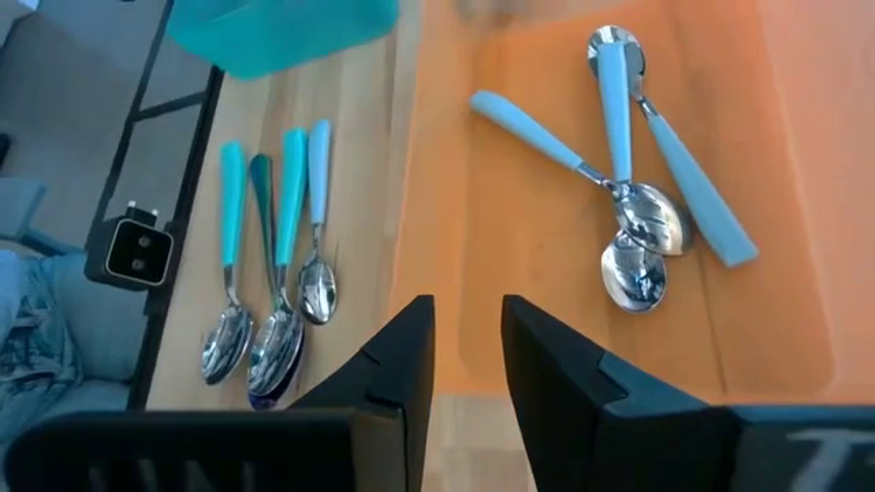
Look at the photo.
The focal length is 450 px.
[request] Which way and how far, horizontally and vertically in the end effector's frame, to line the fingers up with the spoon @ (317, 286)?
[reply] 8.8 centimeters left and 7.3 centimeters down.
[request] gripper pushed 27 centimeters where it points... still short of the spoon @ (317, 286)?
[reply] No.
